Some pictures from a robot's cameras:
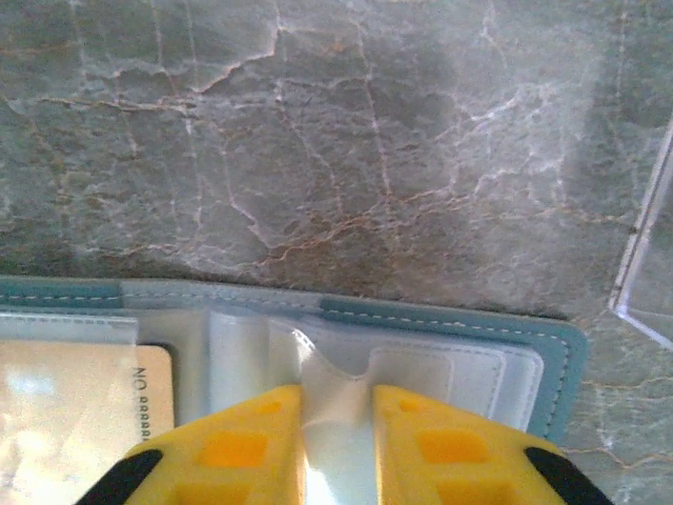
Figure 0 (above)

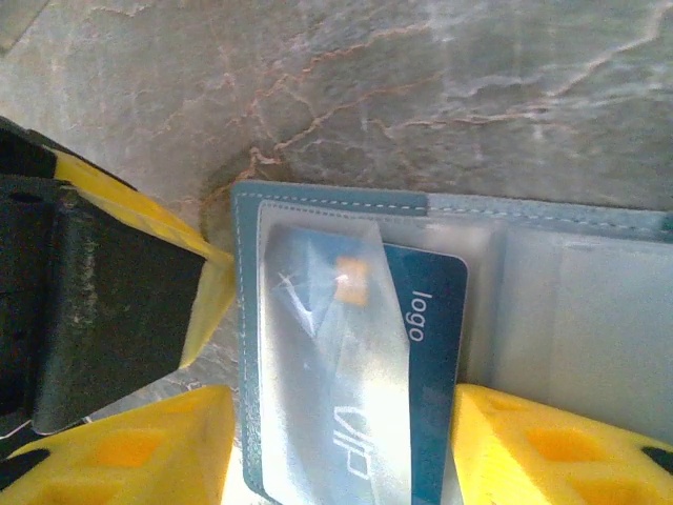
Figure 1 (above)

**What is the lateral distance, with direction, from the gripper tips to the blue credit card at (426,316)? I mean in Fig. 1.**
right: 19 mm

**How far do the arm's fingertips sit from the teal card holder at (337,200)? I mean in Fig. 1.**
48 mm

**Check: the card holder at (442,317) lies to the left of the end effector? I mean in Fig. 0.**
no

